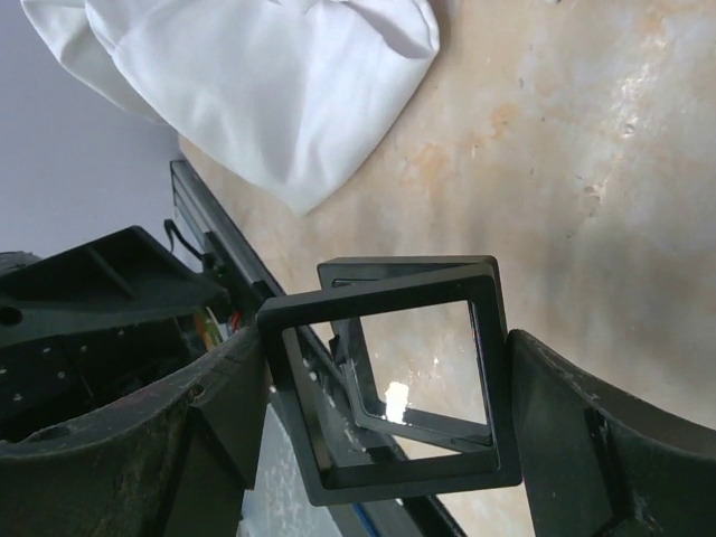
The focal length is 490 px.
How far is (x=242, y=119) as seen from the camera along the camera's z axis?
27.8 cm

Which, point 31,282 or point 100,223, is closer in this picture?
point 31,282

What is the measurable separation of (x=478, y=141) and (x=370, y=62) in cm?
6.3

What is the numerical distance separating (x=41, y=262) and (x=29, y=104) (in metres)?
0.55

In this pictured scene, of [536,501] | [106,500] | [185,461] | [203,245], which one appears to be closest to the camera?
[106,500]

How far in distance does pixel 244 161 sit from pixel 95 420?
0.756 feet

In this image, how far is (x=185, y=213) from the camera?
0.74m

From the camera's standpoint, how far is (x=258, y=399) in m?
0.13

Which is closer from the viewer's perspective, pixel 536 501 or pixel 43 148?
pixel 536 501

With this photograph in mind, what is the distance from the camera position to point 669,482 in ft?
0.19

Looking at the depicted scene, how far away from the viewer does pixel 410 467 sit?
0.487ft

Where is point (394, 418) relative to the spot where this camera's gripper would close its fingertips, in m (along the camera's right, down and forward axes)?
(0.002, 0.027, 0.006)

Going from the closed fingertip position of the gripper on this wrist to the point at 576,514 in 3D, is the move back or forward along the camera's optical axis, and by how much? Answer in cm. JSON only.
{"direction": "back", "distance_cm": 6.0}

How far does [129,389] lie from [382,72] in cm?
19.8

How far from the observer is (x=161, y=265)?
22.5 cm

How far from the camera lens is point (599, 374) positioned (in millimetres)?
159

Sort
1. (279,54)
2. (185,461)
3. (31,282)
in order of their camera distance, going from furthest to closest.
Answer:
(279,54) > (31,282) > (185,461)

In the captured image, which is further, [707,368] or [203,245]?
[203,245]

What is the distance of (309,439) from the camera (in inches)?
5.66

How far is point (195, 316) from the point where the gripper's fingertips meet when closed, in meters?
0.09

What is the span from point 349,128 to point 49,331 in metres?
0.16

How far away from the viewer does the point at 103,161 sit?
725mm

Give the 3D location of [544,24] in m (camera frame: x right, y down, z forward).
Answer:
(0.060, -0.079, 0.152)

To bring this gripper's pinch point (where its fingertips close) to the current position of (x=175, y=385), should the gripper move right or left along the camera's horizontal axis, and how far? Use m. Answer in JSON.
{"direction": "left", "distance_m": 0.046}

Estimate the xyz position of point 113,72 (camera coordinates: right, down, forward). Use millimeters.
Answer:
(-163, -132, 338)

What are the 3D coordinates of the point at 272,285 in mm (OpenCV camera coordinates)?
(-80, 17, 470)

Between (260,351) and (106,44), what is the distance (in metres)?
0.24
